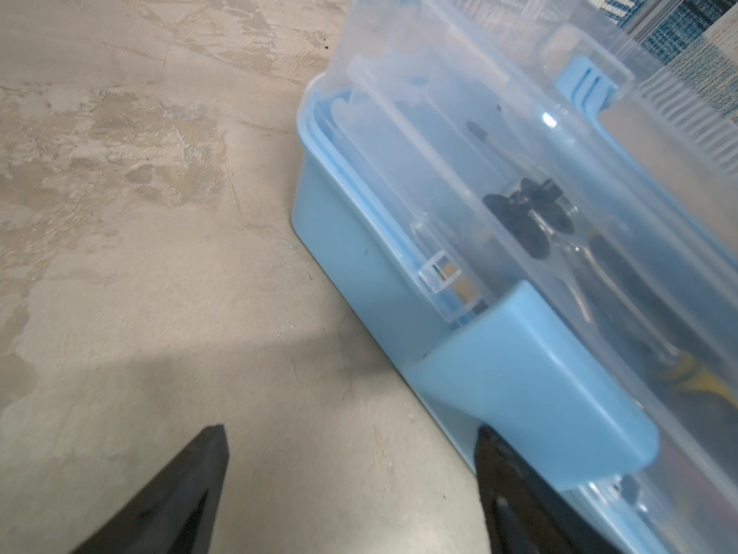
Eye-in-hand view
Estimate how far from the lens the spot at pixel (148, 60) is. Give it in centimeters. 20.1 cm
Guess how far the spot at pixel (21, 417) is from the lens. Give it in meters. 0.109 m
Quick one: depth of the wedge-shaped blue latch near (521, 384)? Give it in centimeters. 9.0 cm
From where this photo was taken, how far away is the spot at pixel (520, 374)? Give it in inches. 3.5 in
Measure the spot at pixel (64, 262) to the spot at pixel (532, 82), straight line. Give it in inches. 7.9 in
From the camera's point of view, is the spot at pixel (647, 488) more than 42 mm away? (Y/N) Y
